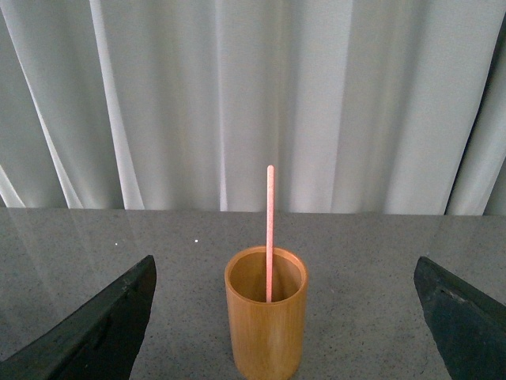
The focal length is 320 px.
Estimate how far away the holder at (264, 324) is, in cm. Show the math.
Actual span: about 7.4 cm
Edge pixels: (228, 313), (303, 313)
Span in the image = 303 - 228 = 75 px
Depth = focal length * actual span / span in the image = 320 * 7.4 / 75 = 31.6 cm
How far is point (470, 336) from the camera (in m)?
0.08
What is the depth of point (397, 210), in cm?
64.8
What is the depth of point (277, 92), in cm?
54.4
